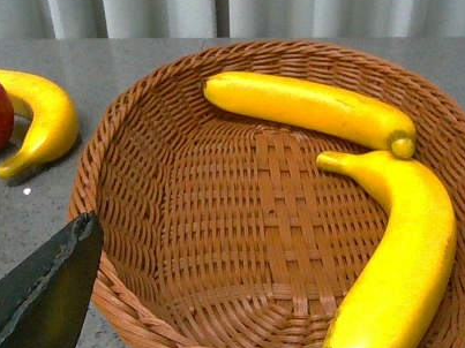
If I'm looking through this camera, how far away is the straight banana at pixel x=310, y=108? 380 mm.
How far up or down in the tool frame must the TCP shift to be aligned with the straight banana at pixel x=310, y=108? 114 mm down.
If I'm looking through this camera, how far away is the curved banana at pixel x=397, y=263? 228 mm.
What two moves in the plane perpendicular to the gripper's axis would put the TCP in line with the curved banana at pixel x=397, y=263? 72 mm to the right, 108 mm down.
